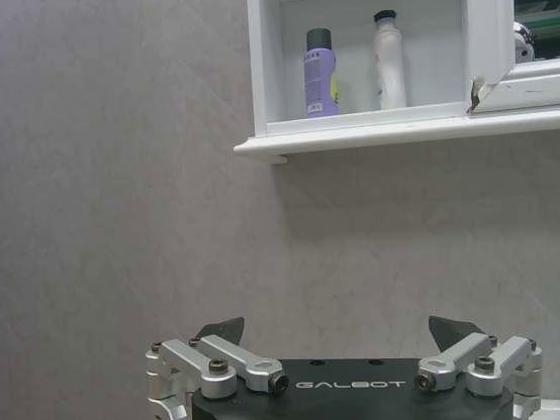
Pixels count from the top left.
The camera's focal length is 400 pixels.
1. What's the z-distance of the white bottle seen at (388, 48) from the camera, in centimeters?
52.6 centimeters
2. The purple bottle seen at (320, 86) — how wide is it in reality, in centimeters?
3.9 centimeters
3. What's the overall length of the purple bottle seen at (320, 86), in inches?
4.5 inches
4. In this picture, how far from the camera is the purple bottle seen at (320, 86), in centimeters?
51.0 centimeters
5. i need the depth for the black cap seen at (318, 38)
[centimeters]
51.1 centimeters
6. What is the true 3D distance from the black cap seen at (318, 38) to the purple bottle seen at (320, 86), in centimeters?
6.3 centimeters
